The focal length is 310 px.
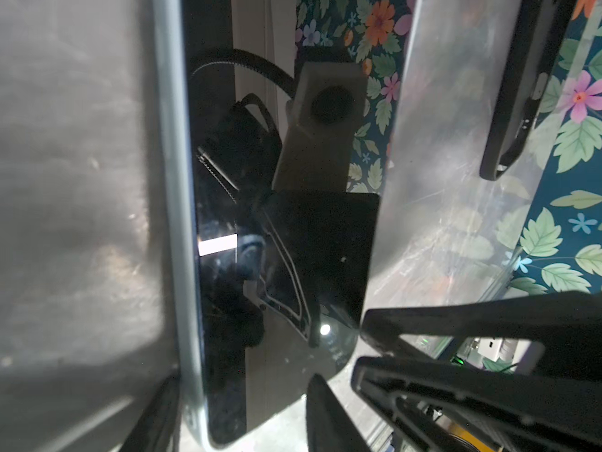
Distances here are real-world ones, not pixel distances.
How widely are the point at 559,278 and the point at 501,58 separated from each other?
0.512 m

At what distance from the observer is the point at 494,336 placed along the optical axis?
0.133 meters

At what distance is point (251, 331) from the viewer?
9.6 cm

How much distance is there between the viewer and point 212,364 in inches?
3.48

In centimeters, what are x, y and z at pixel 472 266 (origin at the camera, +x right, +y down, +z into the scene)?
(17.6, 4.0, 36.8)

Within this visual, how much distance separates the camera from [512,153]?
0.926 ft

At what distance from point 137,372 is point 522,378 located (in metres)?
0.113

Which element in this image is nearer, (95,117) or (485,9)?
(95,117)

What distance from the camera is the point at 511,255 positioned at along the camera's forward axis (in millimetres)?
560

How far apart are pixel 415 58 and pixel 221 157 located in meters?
0.103

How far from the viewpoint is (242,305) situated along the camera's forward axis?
9.1 centimetres

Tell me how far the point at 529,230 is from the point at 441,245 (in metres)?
0.438

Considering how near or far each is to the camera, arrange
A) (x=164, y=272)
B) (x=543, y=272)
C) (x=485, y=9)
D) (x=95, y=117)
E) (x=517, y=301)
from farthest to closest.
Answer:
(x=543, y=272), (x=485, y=9), (x=517, y=301), (x=164, y=272), (x=95, y=117)

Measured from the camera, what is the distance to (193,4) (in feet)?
0.193

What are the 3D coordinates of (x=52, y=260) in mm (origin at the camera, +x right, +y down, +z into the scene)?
(-50, 7, 55)

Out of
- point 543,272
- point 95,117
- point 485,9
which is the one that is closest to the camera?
point 95,117

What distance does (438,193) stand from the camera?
0.213m

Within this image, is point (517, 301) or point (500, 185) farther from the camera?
point (500, 185)

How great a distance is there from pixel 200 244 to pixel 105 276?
2.3cm

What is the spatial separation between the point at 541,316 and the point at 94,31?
162 mm

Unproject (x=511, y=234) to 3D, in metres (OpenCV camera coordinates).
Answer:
(0.279, 0.009, 0.481)

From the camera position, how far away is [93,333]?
6.6 centimetres

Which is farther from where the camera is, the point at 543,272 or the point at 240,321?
the point at 543,272
